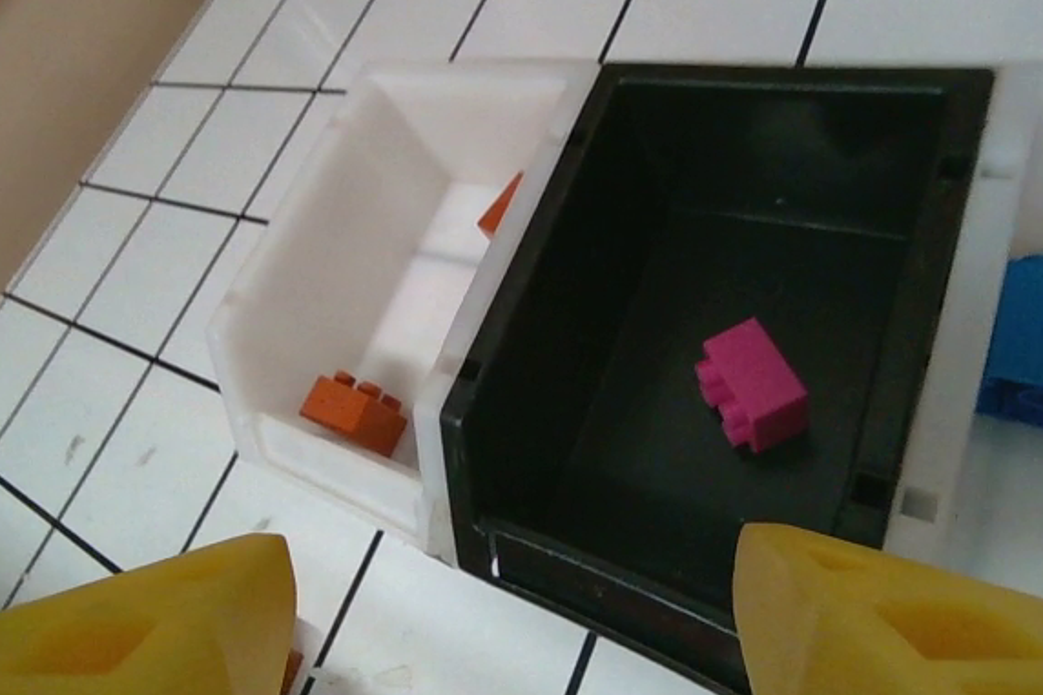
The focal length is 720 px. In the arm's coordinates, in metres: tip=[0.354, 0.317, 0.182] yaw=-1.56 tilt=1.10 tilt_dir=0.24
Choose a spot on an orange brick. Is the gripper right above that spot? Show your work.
Orange brick: at (356, 407)
Going straight down, the gripper lands at: (715, 678)
Gap right in the image ≈ -0.126 m
Gap up in the image ≈ 0.105 m
Image right, in the arm's axes = (cos(yaw), sin(yaw)) = (cos(-1.56), sin(-1.56)) = (0.011, -1.000)
Image up, in the arm's axes = (-sin(yaw), cos(yaw)) = (1.000, 0.011)
Move = gap right × image right + gap up × image up = -0.126 × (0.011, -1.000) + 0.105 × (1.000, 0.011) = (0.104, 0.127) m
Target = tip + move = (0.354, 0.317) + (0.104, 0.127) = (0.458, 0.444) m
Length of the move = √(0.104² + 0.127²) = 0.164 m
Lined up (within 0.02 m)? 0.164 ≥ 0.02, so no
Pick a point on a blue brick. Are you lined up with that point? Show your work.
Blue brick: at (1031, 342)
Going straight down, the gripper lands at: (715, 678)
Gap right in the image ≈ 0.102 m
Gap up in the image ≈ 0.078 m
Image right, in the arm's axes = (cos(yaw), sin(yaw)) = (cos(-1.56), sin(-1.56)) = (0.011, -1.000)
Image up, in the arm's axes = (-sin(yaw), cos(yaw)) = (1.000, 0.011)
Move = gap right × image right + gap up × image up = 0.102 × (0.011, -1.000) + 0.078 × (1.000, 0.011) = (0.079, -0.101) m
Target = tip + move = (0.354, 0.317) + (0.079, -0.101) = (0.433, 0.216) m
Length of the move = √(0.079² + (-0.101)²) = 0.128 m
Lined up (within 0.02 m)? 0.128 ≥ 0.02, so no
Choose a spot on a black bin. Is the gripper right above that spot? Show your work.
Black bin: at (770, 205)
Going straight down, the gripper lands at: (715, 678)
Gap right in the image ≈ 0.047 m
Gap up in the image ≈ 0.163 m
Image right, in the arm's axes = (cos(yaw), sin(yaw)) = (cos(-1.56), sin(-1.56)) = (0.011, -1.000)
Image up, in the arm's axes = (-sin(yaw), cos(yaw)) = (1.000, 0.011)
Move = gap right × image right + gap up × image up = 0.047 × (0.011, -1.000) + 0.163 × (1.000, 0.011) = (0.164, -0.045) m
Target = tip + move = (0.354, 0.317) + (0.164, -0.045) = (0.518, 0.272) m
Length of the move = √(0.164² + (-0.045)²) = 0.170 m
Lined up (within 0.02 m)? 0.170 ≥ 0.02, so no
